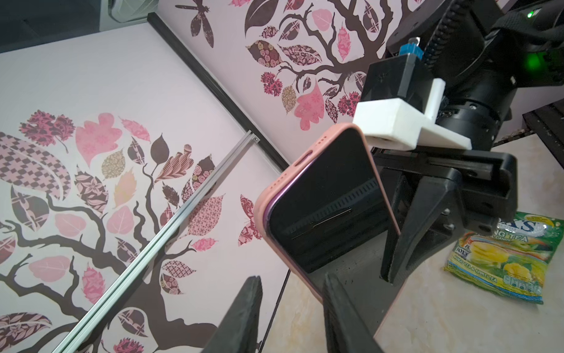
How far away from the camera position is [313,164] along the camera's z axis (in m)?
0.101

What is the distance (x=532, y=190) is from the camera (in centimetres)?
38.7

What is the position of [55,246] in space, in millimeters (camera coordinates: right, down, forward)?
(-484, 140, 467)

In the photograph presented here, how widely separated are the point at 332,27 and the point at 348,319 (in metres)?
0.661

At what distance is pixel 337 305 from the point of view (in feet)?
0.245

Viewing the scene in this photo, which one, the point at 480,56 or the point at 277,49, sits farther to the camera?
the point at 277,49

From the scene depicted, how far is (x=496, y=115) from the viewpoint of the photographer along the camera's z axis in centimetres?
16.8

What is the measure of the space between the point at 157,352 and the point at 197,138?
0.572 m

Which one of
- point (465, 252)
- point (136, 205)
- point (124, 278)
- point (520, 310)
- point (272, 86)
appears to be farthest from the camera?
point (272, 86)

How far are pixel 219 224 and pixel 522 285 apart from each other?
2.329ft

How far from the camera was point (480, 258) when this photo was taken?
1.158 ft

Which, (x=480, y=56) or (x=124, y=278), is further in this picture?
(x=124, y=278)

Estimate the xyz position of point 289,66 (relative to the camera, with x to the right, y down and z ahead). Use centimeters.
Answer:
(2.7, -34.1, 67.5)

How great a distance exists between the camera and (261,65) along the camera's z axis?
0.715 meters

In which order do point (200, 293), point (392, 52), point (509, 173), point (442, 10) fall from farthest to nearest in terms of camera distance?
point (200, 293) → point (392, 52) → point (442, 10) → point (509, 173)

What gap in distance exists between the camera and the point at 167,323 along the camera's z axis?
0.556 meters

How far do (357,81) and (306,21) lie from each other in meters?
0.218

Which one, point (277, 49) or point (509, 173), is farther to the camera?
point (277, 49)

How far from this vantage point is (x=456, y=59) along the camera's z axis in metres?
0.158

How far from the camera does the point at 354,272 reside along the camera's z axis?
136mm

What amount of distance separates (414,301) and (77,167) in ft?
2.671

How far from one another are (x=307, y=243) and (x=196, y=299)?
640mm

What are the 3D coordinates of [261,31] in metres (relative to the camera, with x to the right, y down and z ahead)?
(-0.064, -0.431, 0.643)
